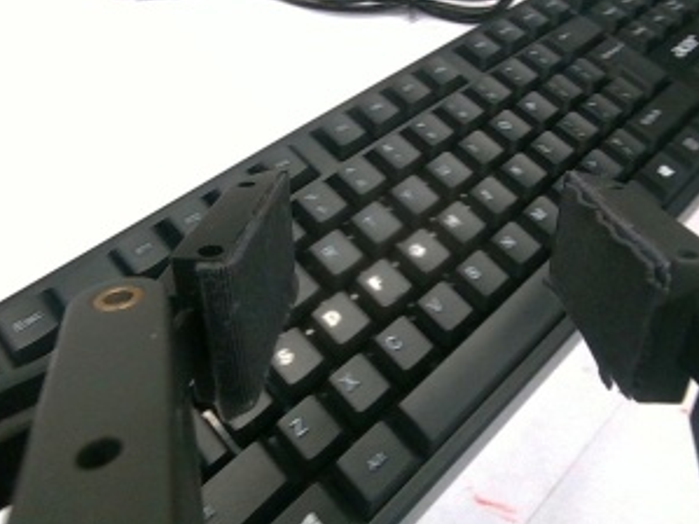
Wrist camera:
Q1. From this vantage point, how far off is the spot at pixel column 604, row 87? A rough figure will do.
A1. Maybe 221 millimeters.

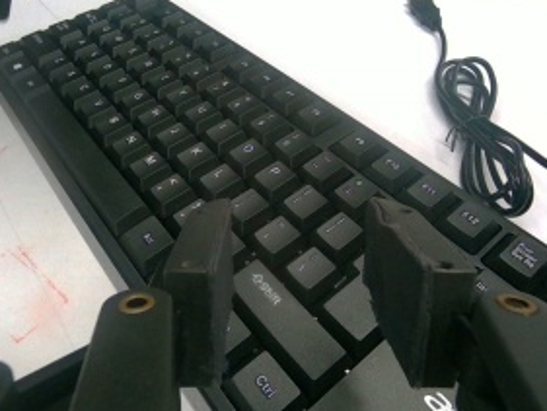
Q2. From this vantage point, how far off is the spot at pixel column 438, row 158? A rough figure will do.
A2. Maybe 216 millimeters.

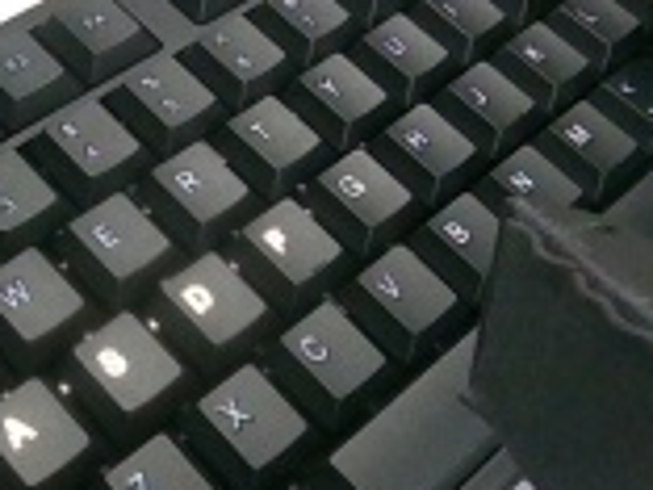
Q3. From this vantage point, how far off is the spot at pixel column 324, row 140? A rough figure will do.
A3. Maybe 176 millimeters.

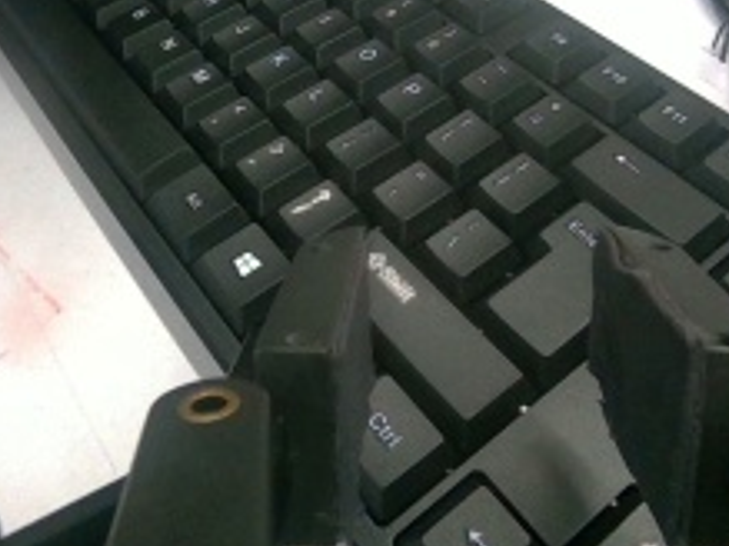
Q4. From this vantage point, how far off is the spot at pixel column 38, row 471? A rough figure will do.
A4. Maybe 154 millimeters.

